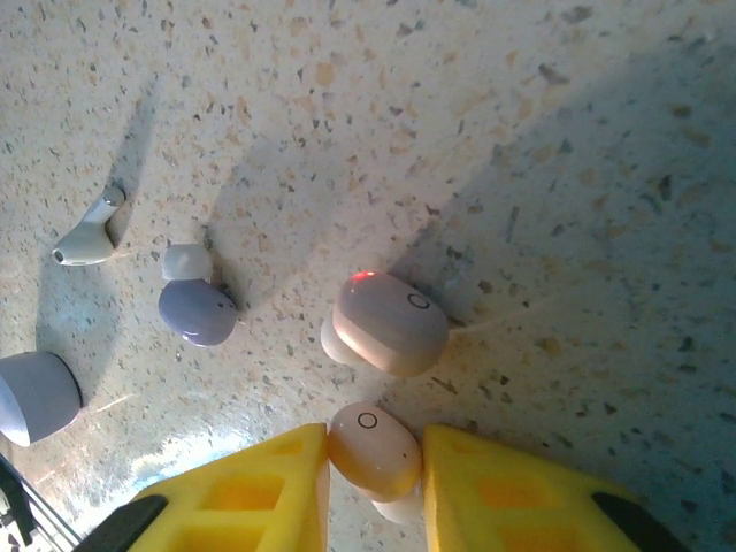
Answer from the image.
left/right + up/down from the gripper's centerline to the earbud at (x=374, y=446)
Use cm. left: 0.0 cm, then up: 0.5 cm
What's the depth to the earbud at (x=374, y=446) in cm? 8.7 cm
